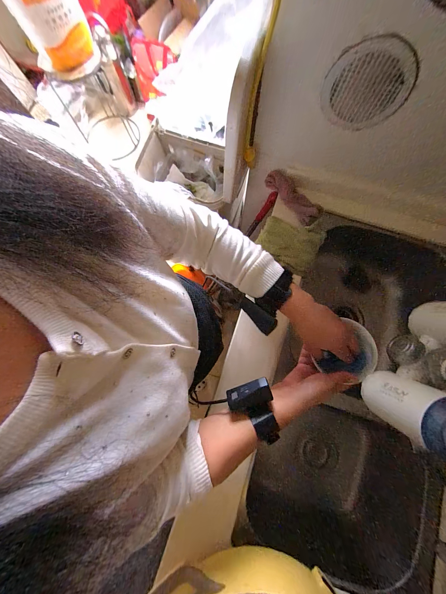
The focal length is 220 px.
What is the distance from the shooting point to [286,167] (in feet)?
1.71

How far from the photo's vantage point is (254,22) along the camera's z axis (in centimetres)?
51.5

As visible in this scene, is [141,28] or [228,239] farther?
[141,28]

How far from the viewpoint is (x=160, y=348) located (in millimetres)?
243

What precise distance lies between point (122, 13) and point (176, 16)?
331mm

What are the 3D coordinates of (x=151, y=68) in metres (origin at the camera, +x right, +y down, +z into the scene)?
(-0.437, -1.407, 1.375)

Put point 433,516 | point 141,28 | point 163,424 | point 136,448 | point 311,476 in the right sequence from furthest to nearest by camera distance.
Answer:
point 141,28 → point 311,476 → point 433,516 → point 163,424 → point 136,448

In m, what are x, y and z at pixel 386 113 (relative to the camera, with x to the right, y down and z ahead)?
(0.270, -0.304, 0.369)

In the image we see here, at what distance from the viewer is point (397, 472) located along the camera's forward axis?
50.2cm

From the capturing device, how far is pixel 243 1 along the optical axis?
471mm

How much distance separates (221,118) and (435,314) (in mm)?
825

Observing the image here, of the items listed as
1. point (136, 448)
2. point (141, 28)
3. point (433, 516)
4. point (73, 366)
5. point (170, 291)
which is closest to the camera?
point (73, 366)

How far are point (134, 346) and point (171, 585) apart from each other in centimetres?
41.7

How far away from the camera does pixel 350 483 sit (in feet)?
1.72

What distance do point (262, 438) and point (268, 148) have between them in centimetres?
59.5

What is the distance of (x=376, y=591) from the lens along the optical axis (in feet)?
1.34

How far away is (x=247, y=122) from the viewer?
0.43 metres

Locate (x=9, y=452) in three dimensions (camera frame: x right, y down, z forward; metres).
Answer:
(-0.119, 0.087, 0.124)

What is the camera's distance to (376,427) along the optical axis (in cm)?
55.8

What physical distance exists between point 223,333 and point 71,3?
145.9 centimetres

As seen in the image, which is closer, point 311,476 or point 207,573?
point 207,573

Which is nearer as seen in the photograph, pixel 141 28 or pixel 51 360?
pixel 51 360

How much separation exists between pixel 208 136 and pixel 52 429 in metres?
0.77
